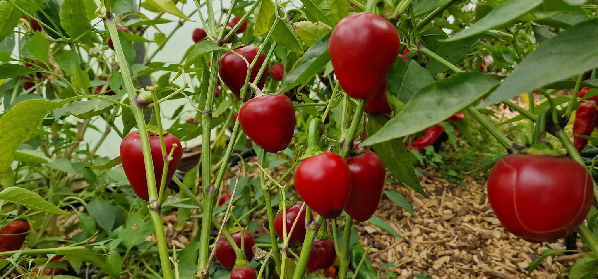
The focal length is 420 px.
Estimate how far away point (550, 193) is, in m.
0.17
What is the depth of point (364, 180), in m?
0.21
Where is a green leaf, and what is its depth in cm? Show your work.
Position in the image: (435, 105)
Endpoints: (361, 143), (490, 76)
Size in pixels = √((490 - 361)² + (143 - 76)²) = 145 px
Physical size ≈ 5.5 cm
Distance from the camera = focal length × physical size / size in pixels = 420 × 5.5 / 145 = 15.9 cm
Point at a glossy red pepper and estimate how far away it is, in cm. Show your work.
Position in the image: (539, 196)
Endpoints: (488, 187), (591, 203)
Size in pixels = √((591 - 488)² + (203 - 187)²) = 104 px
Physical size ≈ 4.2 cm
Distance from the camera = focal length × physical size / size in pixels = 420 × 4.2 / 104 = 17.0 cm
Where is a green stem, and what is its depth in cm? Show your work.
Position in the image: (207, 163)
Endpoints: (202, 273), (209, 1)
Size in pixels = √((209 - 202)² + (273 - 1)²) = 272 px
Physical size ≈ 17.4 cm
Distance from the camera = focal length × physical size / size in pixels = 420 × 17.4 / 272 = 26.9 cm
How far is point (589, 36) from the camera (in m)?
0.17
